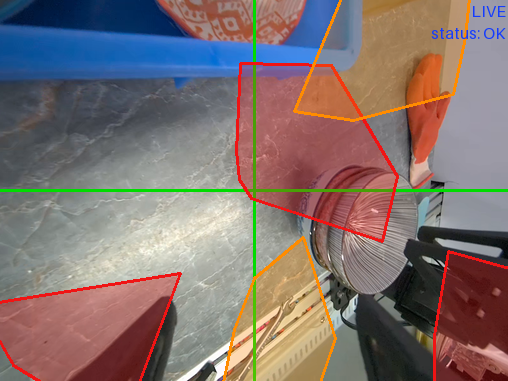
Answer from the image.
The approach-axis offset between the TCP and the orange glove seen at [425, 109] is 32 centimeters.
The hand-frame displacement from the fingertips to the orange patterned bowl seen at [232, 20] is 2 centimeters to the left, 12 centimeters up and 15 centimeters forward.
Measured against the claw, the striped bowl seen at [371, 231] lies right.
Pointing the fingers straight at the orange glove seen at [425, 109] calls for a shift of 29 centimeters to the right and 3 centimeters up.
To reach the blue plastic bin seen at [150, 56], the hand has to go left.
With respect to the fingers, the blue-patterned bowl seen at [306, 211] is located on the right.
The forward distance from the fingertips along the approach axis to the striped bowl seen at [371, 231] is 14 centimeters.
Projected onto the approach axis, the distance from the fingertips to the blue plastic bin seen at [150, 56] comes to 4 centimeters.
